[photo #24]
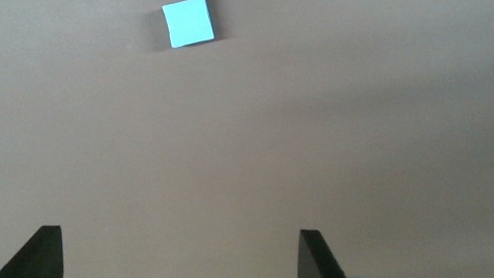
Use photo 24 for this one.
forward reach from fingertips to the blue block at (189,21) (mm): 399
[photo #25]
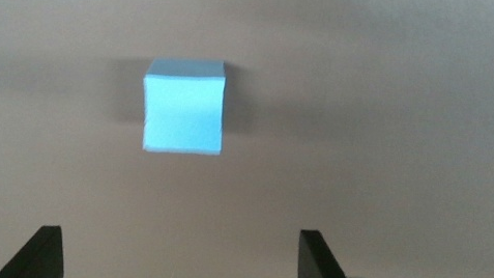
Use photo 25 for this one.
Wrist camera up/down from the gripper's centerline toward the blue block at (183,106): up
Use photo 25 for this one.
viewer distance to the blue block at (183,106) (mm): 295
